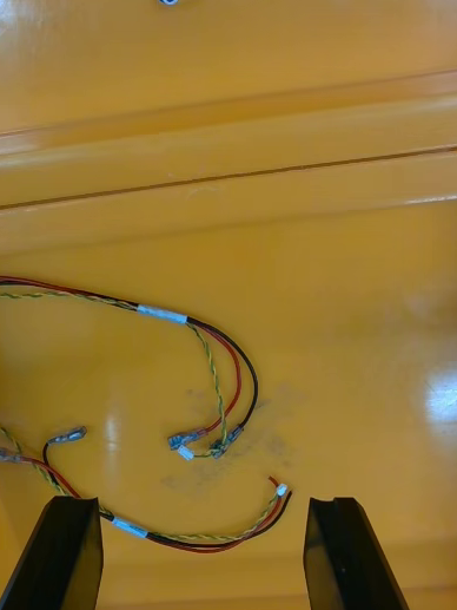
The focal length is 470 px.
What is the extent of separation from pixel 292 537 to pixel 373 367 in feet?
0.410

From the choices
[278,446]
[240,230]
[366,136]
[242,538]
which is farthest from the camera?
[242,538]

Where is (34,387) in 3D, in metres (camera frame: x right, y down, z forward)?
(-0.102, 0.043, 0.241)

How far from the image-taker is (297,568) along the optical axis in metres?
0.301

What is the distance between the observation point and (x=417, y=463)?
0.267 m

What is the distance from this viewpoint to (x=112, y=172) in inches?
5.32

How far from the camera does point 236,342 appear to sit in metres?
0.233

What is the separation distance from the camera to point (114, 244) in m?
0.210

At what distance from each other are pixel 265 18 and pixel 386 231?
0.337 ft

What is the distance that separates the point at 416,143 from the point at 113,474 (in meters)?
0.229

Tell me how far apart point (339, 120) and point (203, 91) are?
7.5 centimetres

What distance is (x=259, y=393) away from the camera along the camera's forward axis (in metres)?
0.245

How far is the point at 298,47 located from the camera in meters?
0.178

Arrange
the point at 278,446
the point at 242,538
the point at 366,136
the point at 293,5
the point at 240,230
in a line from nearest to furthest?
the point at 366,136, the point at 293,5, the point at 240,230, the point at 278,446, the point at 242,538

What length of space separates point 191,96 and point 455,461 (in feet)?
0.779

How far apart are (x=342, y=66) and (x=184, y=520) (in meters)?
0.255

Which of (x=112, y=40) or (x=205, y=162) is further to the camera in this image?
(x=112, y=40)

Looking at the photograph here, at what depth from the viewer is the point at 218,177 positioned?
137 millimetres

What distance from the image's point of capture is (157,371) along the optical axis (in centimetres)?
23.8

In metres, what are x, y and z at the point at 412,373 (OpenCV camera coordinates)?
(0.094, 0.035, 0.243)

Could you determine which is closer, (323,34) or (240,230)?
(323,34)

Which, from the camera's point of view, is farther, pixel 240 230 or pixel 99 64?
pixel 240 230

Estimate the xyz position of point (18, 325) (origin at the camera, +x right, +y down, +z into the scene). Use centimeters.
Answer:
(-10.5, 1.0, 22.6)
